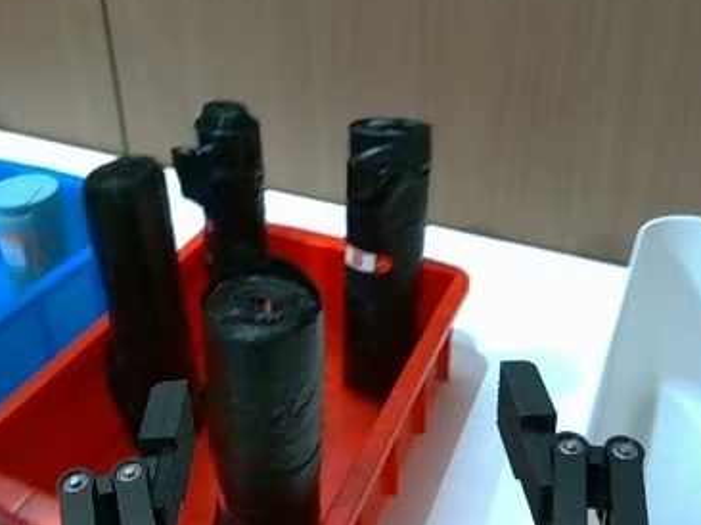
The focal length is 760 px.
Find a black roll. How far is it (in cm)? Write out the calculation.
Pixel: (261, 319)
Opposite edges: (209, 421), (320, 421)
Apparent size = 320 - 209 = 111 px
Physical size ~ 4.2 cm
Depth = focal length * physical size / apparent size = 760 * 4.2 / 111 = 28.8 cm
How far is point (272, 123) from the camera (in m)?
0.671
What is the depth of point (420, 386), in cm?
37.2
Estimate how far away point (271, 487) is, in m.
0.283
